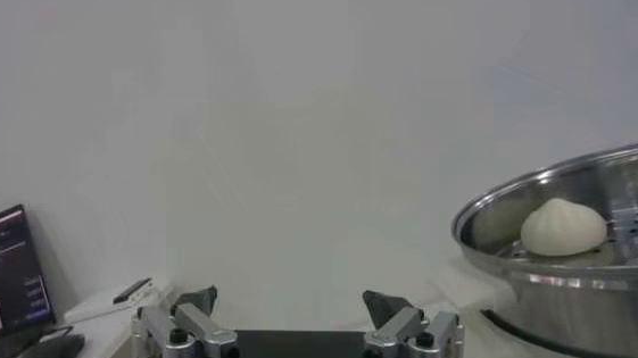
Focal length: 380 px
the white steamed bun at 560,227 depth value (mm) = 386
